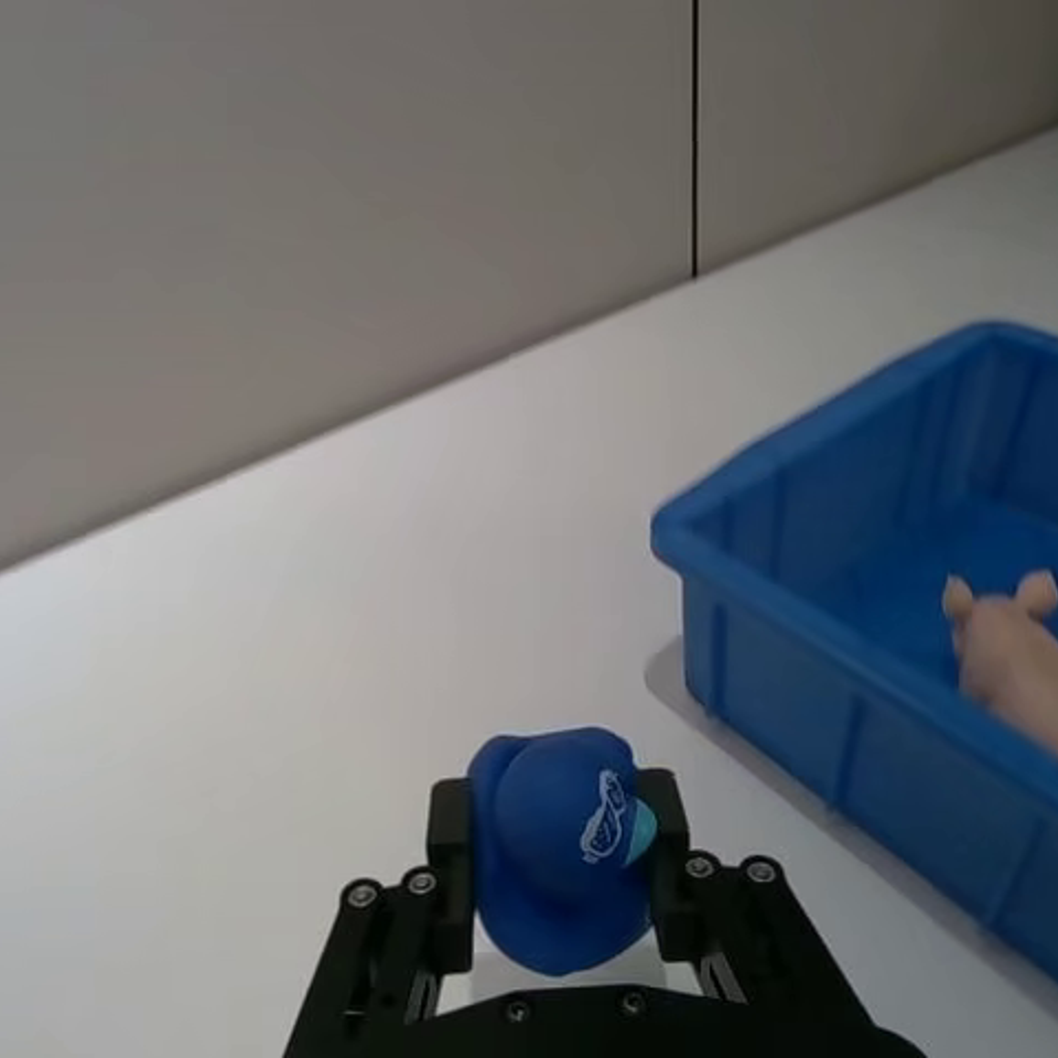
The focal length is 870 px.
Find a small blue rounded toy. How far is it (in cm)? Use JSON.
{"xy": [565, 827], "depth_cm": 15.5}
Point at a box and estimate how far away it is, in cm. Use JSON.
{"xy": [1001, 450], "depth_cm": 32.9}
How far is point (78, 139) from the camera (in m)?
0.34
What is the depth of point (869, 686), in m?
0.20
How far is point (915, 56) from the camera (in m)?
0.58
